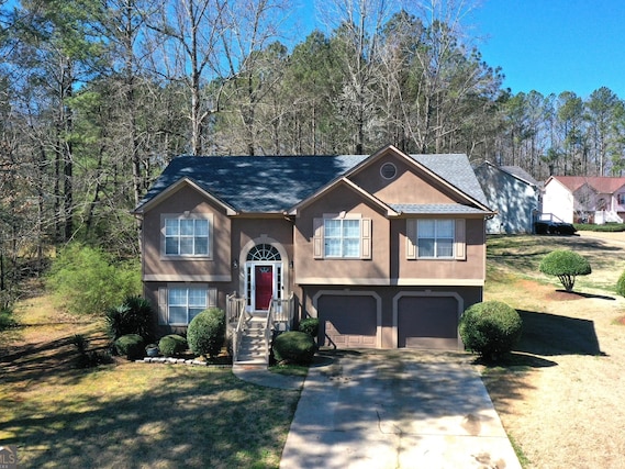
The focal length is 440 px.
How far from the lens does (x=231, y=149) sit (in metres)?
31.4

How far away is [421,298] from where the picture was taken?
16.9 meters

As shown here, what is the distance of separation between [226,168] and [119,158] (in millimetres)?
8753

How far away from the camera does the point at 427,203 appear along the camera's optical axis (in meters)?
17.0

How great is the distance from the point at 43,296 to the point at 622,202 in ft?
210

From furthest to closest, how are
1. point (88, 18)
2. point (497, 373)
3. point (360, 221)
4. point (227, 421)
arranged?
point (88, 18) > point (360, 221) > point (497, 373) > point (227, 421)

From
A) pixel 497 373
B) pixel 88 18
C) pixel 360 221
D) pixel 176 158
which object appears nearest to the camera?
pixel 497 373

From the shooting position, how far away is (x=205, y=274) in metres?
17.1

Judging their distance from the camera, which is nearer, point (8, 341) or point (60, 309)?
point (8, 341)

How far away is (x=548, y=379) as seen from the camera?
13.4m

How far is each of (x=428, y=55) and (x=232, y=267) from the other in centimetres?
2435

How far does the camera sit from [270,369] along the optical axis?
1462 centimetres

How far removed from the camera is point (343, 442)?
1019cm

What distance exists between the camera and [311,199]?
1641cm

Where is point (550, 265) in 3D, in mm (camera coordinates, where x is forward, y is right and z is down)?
(23629, 12537, 1621)

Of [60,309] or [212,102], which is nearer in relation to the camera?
[60,309]

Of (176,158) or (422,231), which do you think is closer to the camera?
(422,231)

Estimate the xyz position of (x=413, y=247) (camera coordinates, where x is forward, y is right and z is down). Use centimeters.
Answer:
(1656, 376, 49)

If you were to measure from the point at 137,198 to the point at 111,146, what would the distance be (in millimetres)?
5089

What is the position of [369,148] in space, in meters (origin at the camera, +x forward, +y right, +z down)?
(32.69, 4.20, -6.33)

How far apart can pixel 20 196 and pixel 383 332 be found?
18.1 m

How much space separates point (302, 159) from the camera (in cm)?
2034

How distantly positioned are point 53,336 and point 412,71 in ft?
101
